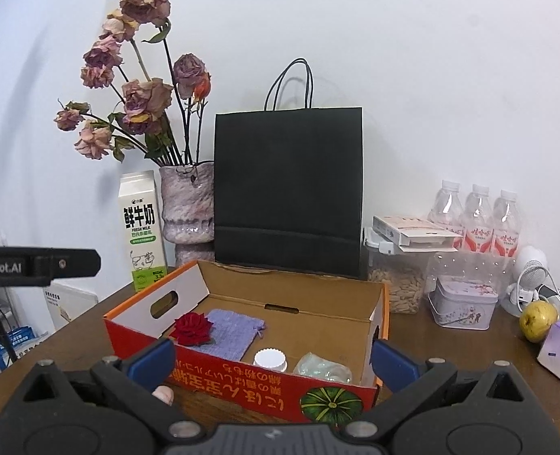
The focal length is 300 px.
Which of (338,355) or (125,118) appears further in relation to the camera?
(125,118)

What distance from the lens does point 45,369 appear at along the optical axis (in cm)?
6.2

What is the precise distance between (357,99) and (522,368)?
20.57 inches

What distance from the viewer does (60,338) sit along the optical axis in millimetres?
374

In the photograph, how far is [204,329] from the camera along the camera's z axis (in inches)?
15.14

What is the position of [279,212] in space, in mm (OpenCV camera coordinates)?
(0, -25, 489)

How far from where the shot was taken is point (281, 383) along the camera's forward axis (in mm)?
242

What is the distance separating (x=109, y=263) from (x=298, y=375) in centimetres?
77.5

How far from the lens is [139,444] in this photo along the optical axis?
4.2cm

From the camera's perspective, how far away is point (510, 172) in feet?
1.454

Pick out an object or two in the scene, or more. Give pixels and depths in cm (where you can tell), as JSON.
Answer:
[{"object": "open orange cardboard box", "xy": [136, 306], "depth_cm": 37.1}, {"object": "tin", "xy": [464, 306], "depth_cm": 39.8}, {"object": "snack jar", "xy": [399, 278], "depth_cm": 45.2}, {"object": "yellow-green fruit", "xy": [538, 320]}, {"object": "red rose", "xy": [192, 328], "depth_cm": 38.1}, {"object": "white-capped bottle", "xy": [270, 359], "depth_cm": 33.2}]

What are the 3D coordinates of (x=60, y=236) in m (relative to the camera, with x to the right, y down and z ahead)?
(-0.770, 0.004, 0.857)

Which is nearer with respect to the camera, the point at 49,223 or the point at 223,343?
the point at 223,343

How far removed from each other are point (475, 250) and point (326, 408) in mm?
394

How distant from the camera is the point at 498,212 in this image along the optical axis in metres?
0.450

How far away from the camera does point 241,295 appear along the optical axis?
507 millimetres

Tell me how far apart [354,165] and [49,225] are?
1.049 m

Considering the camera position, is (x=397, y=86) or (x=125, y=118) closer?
(x=125, y=118)
